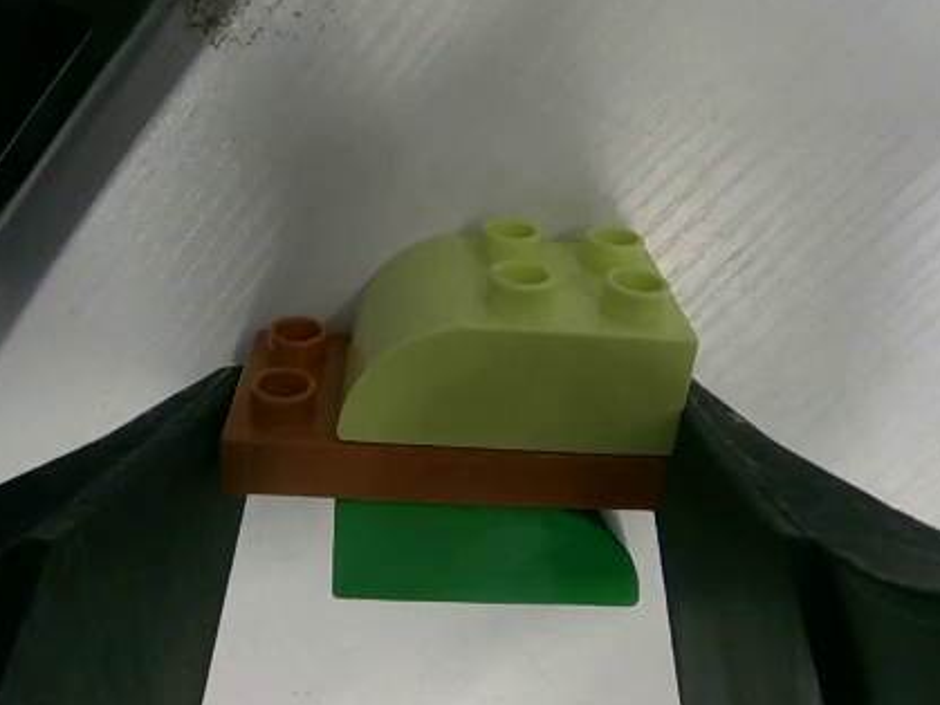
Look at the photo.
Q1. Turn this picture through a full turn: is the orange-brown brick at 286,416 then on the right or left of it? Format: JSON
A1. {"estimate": "left"}

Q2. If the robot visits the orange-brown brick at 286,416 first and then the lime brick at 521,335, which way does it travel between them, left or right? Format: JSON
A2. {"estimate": "right"}

